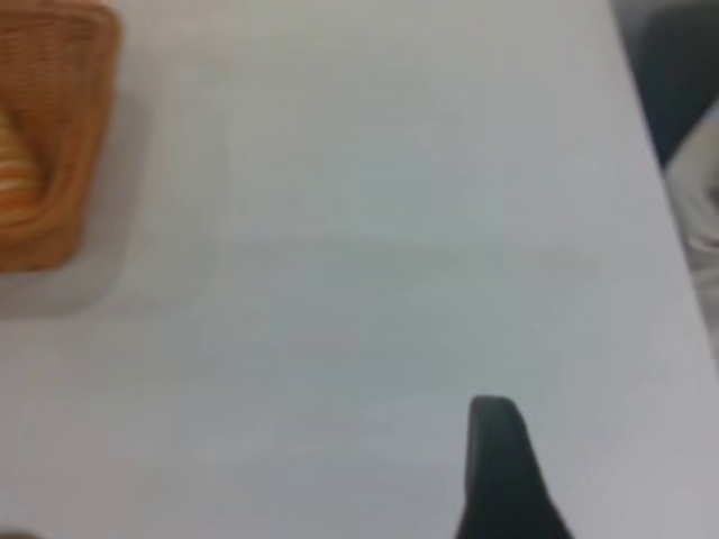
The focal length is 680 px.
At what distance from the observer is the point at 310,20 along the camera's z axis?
2.034ft

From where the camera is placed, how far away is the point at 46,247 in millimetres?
423

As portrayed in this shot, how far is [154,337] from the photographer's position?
1.482ft

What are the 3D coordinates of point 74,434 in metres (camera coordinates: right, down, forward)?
(-0.168, 0.096, 0.416)

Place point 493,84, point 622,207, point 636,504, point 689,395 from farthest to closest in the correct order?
point 493,84 > point 622,207 > point 689,395 > point 636,504

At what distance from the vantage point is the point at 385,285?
48.4 cm

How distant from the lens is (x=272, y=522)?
398mm

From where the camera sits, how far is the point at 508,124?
572 millimetres

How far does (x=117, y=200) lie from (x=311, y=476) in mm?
248

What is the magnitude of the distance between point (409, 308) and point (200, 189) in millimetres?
182

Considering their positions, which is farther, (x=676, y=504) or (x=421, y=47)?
(x=421, y=47)

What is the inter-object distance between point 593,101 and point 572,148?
61 mm

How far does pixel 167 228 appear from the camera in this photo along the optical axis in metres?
0.50

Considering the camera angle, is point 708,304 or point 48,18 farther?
point 708,304

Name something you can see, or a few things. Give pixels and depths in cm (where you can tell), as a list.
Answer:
- bread (14, 168)
- basket (79, 135): 42.1 cm

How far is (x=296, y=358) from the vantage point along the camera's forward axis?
451 millimetres

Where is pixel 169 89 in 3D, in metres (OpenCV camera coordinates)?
(-0.152, -0.153, 0.565)

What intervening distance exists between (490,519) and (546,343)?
401mm
